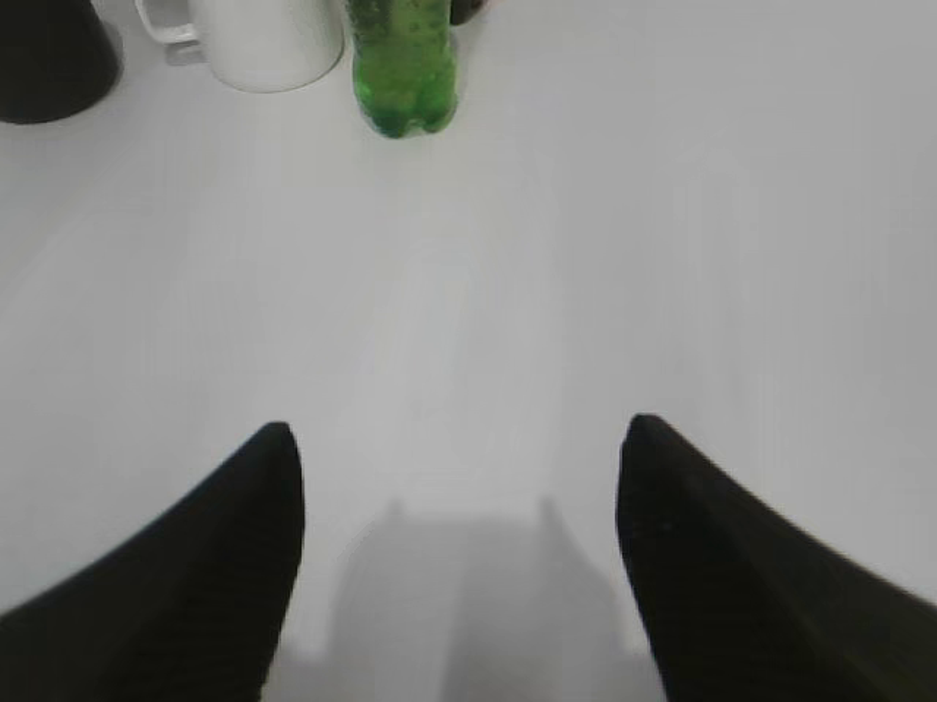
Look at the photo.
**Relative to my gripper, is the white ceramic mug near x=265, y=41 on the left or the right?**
left

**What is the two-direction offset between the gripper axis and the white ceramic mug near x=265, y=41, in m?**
left 0.105 meters; up 0.050 meters

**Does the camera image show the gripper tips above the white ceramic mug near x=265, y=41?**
no

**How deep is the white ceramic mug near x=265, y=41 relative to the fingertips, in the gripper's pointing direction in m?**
~0.338 meters

